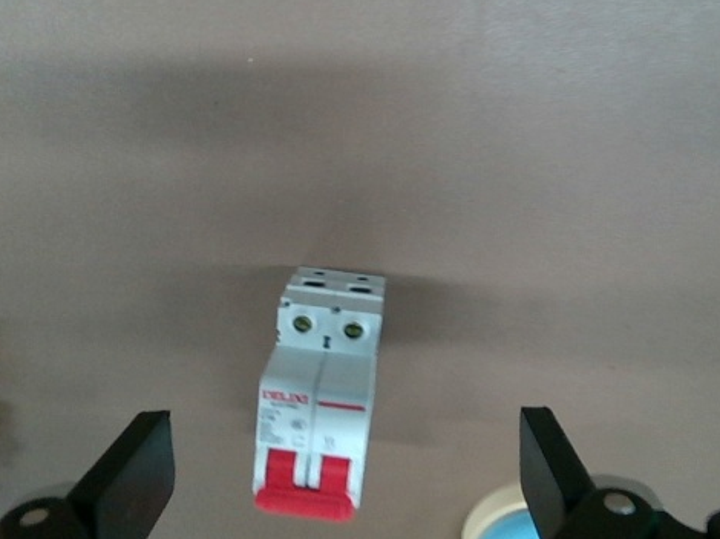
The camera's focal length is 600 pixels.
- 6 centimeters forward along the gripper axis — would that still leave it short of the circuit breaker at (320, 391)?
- No
